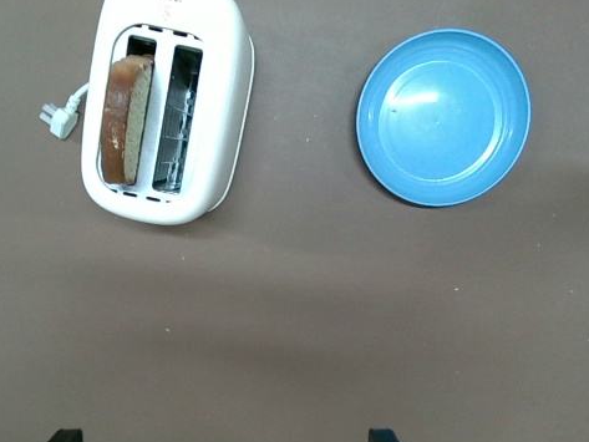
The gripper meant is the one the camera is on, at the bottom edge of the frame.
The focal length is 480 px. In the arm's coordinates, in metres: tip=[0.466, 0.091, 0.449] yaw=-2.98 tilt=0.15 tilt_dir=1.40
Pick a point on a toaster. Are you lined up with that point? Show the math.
Toaster: at (169, 15)
Spot straight below the gripper: (267, 221)
Gap right in the image ≈ -0.075 m
Gap up in the image ≈ 0.206 m
Image right, in the arm's axes = (cos(yaw), sin(yaw)) = (cos(-2.98), sin(-2.98)) = (-0.987, -0.161)
Image up, in the arm's axes = (-sin(yaw), cos(yaw)) = (0.161, -0.987)
Move = gap right × image right + gap up × image up = -0.075 × (-0.987, -0.161) + 0.206 × (0.161, -0.987) = (0.107, -0.191) m
Goal = tip + move = (0.466, 0.091) + (0.107, -0.191) = (0.573, -0.100) m
Length of the move = √(0.107² + (-0.191)²) = 0.219 m
Lined up (within 0.02 m)? 0.219 ≥ 0.02, so no
